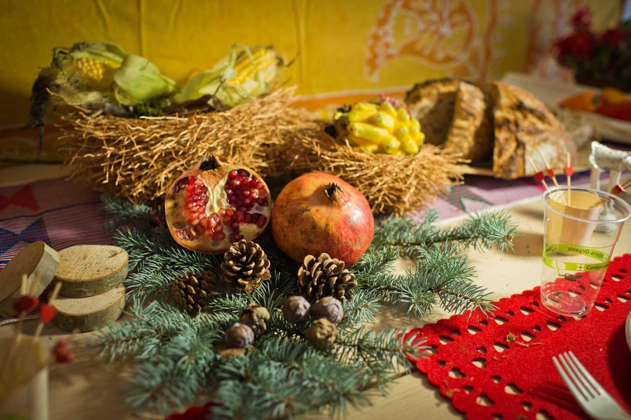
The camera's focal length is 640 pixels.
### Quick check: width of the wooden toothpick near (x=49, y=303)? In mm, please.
2 millimetres

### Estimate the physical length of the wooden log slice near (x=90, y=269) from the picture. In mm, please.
64 millimetres

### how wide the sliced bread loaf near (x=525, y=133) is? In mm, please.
89 millimetres

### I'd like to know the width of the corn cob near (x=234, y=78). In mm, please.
65 millimetres

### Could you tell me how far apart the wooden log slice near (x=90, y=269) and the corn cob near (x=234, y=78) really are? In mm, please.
305 millimetres

